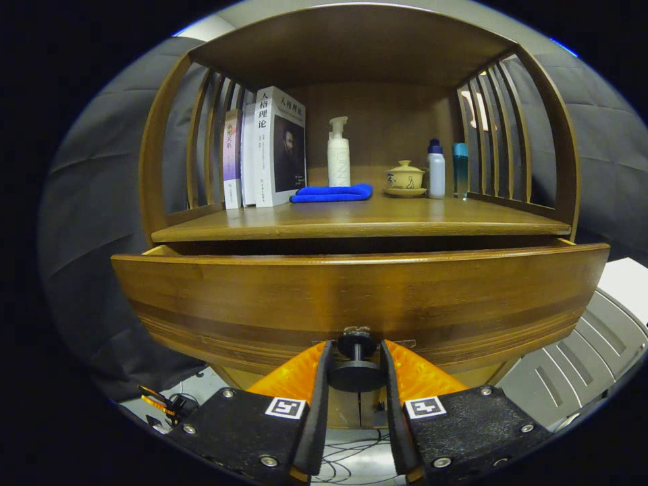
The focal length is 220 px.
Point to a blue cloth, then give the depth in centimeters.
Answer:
[331,194], 37.9 centimeters

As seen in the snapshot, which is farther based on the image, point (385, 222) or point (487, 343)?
point (385, 222)

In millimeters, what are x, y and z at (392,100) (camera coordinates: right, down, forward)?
(152, -415, 423)

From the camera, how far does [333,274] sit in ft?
0.386

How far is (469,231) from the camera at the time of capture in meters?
0.167

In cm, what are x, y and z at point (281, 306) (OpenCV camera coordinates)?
(-2.8, 4.5, 13.1)

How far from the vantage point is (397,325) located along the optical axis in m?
0.121

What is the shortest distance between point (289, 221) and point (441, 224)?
0.467ft

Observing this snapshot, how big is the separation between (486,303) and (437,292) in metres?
0.039

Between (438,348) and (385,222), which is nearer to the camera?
(438,348)

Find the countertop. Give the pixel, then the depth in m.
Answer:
[356,219], 0.202 m

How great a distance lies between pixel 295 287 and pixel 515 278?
5.38 inches

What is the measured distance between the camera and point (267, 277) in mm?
127

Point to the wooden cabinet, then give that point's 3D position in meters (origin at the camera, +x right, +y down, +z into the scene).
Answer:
(356, 121), at (0.067, -0.340, 0.460)

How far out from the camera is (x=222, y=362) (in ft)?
0.550

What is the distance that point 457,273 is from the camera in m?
0.104

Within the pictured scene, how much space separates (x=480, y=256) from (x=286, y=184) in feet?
1.227

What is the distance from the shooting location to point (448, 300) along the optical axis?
0.109 m

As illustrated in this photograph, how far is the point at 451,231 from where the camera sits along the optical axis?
0.559ft
